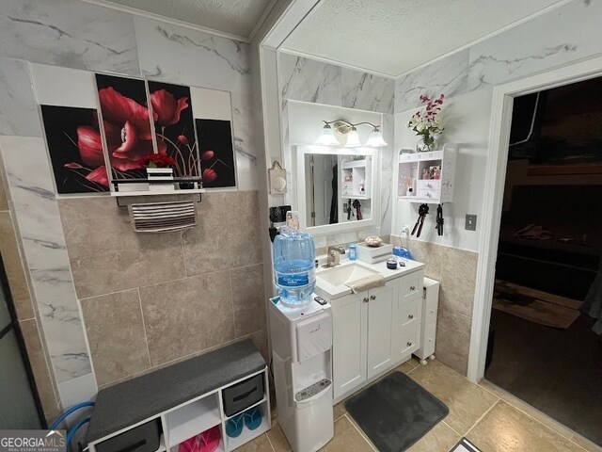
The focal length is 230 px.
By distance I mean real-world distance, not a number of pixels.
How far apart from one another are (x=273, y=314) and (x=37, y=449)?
1137 millimetres

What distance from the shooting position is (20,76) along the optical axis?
1.04 metres

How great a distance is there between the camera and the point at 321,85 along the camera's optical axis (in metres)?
1.81

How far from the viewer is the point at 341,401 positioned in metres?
1.75

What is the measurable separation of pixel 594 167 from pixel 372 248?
9.59 feet

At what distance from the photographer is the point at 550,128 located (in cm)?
281

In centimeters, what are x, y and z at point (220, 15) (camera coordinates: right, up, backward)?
(-44, 114, -126)

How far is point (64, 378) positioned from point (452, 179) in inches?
108

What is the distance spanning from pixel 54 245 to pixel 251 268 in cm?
104

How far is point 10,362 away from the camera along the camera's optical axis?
104 cm

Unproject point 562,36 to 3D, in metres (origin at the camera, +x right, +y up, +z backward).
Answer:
(1.42, 1.03, -1.27)

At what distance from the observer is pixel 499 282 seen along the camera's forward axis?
136 inches

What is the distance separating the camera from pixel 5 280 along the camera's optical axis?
41.5 inches

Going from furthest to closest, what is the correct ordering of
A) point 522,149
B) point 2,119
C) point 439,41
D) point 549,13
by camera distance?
1. point 522,149
2. point 439,41
3. point 549,13
4. point 2,119

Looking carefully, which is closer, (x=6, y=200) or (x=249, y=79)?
(x=6, y=200)

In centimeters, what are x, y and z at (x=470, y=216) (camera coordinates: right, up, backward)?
(128, 7, -175)

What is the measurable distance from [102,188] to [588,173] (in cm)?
470

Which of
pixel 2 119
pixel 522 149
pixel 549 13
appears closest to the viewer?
pixel 2 119

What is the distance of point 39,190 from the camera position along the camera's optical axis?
1118mm

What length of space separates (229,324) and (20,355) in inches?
39.0

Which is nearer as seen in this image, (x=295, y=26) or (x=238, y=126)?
(x=295, y=26)

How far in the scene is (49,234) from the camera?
1.15 metres

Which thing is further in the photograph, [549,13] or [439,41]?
[439,41]
